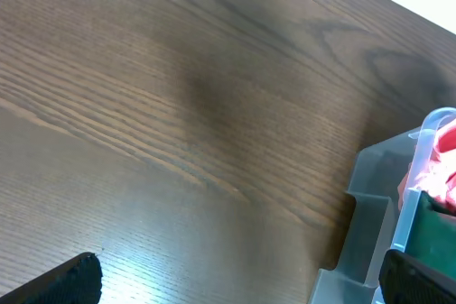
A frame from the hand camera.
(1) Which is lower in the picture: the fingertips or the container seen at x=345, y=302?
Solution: The container seen at x=345, y=302.
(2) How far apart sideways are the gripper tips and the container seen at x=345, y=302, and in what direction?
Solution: Right by 122 millimeters.
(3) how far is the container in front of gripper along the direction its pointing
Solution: 146 millimeters.
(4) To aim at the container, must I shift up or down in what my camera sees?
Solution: Down.
